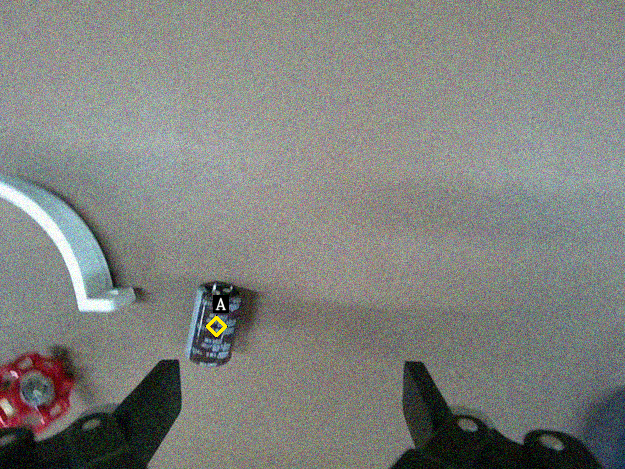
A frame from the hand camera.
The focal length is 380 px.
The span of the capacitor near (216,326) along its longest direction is 0.052 m.
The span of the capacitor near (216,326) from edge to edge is 0.027 m.
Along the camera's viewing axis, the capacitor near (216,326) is 0.228 m out.
